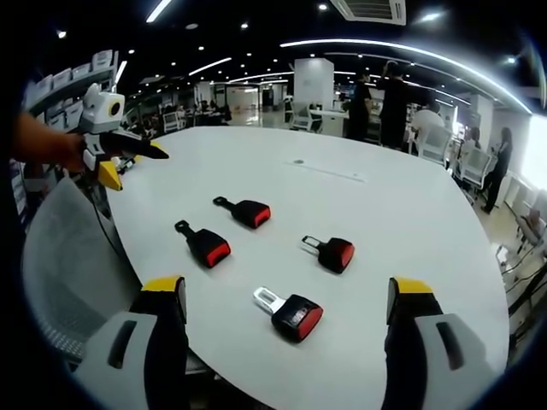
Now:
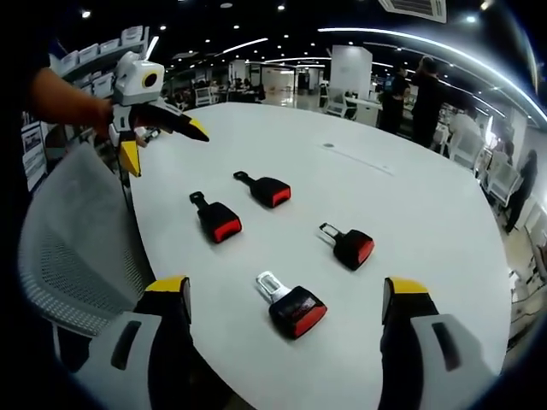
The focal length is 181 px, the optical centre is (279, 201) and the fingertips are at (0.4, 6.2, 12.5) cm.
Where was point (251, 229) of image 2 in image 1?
[239, 250]
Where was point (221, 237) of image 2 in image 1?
[213, 261]
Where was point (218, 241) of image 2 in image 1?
[211, 265]
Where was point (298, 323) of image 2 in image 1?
[300, 326]
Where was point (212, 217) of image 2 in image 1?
[201, 244]
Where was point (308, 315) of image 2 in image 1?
[308, 318]
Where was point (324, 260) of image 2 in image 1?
[311, 269]
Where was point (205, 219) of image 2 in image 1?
[195, 247]
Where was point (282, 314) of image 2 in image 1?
[284, 321]
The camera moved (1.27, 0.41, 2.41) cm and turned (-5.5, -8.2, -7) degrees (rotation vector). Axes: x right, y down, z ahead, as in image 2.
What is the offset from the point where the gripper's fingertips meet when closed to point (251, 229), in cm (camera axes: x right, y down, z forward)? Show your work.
Match in image 1: (239, 250)
Lens distortion: too large to triangulate
Estimated depth ~ 29.9 cm
Right of the camera = (x - centre x) * depth / focal length = (251 - 279) * 29.9 / 181 = -4.6 cm
Down from the camera = (y - centre y) * depth / focal length = (229 - 201) * 29.9 / 181 = 4.6 cm
From the fingertips = (right, down, depth) - fingertips = (-4.6, 4.6, 29.9) - (0.4, 6.2, 12.5) = (-5.0, -1.6, 17.4) cm
Would closing now pinch that exact spot? no
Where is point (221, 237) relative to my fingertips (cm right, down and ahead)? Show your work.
Match in image 1: (213, 261)
Lens distortion: too large to triangulate
Estimated depth ~ 26.0 cm
Right of the camera ~ -8.7 cm
Down from the camera ~ 5.3 cm
From the fingertips = (right, down, depth) - fingertips = (-8.7, 5.3, 26.0) - (0.4, 6.2, 12.5) = (-9.1, -0.9, 13.5) cm
Would closing now pinch that exact spot? no
